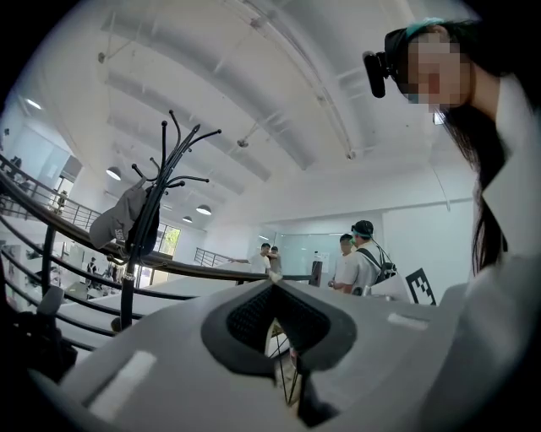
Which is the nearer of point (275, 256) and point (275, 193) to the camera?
point (275, 256)

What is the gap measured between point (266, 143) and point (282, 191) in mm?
1443

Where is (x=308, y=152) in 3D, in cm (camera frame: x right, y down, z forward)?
(93.1, -161.2, 292.7)

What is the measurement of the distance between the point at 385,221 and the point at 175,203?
818.1 cm

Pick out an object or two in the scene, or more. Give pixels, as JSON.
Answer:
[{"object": "umbrella", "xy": [278, 355]}]

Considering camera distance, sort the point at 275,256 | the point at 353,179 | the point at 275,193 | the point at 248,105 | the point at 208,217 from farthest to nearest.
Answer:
the point at 208,217, the point at 275,193, the point at 275,256, the point at 353,179, the point at 248,105

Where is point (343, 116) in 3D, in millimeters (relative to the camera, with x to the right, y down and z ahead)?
(1272, -1766, 1710)

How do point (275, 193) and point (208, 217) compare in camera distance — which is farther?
point (208, 217)

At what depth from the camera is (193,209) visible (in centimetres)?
588.3

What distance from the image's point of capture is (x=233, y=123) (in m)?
2.463

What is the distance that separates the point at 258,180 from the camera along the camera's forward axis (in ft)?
14.246

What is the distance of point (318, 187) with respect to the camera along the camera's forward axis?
3.076m

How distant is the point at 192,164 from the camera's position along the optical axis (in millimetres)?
3783

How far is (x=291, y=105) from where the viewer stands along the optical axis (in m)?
1.905

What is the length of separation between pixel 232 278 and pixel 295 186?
10.043ft

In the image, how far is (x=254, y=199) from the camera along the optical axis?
14.685 ft

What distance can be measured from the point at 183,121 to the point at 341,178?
4.125 m

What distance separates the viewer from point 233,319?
5.6cm
